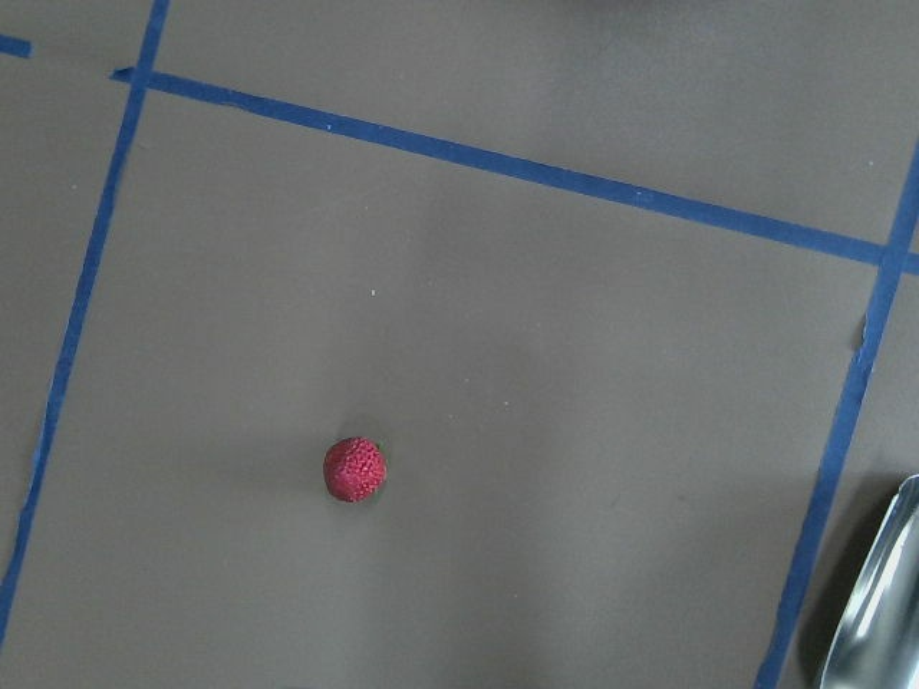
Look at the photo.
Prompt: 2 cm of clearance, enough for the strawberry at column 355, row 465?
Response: nope

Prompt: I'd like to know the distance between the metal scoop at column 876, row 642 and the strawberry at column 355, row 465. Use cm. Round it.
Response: about 25 cm

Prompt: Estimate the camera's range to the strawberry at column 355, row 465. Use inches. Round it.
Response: about 13 in

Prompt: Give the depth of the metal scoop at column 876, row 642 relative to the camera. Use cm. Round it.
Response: about 30 cm

